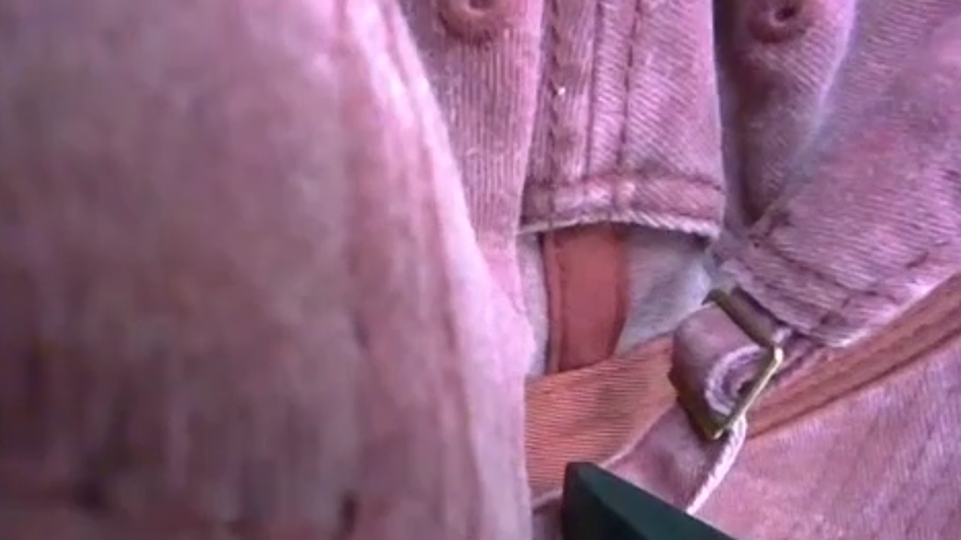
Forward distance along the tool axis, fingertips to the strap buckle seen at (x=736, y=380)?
15 mm

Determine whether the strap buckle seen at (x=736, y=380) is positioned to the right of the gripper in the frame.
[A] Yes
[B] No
[A] Yes

